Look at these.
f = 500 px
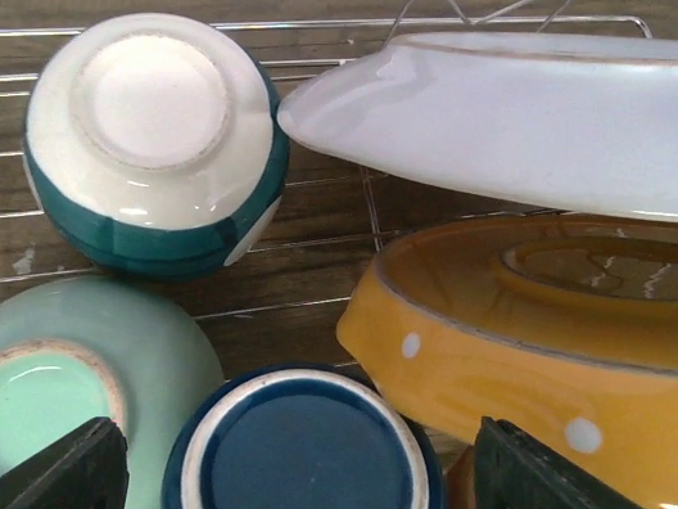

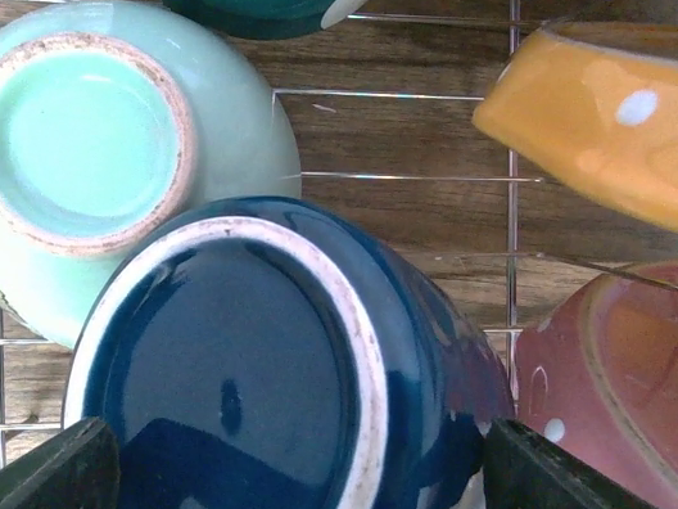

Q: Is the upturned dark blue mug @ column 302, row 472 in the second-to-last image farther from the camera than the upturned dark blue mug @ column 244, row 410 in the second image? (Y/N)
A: Y
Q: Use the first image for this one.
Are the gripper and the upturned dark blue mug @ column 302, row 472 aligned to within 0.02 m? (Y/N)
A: N
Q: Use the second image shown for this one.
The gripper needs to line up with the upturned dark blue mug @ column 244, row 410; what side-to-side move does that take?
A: left by 0.010 m
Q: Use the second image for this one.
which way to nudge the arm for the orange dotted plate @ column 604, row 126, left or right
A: right
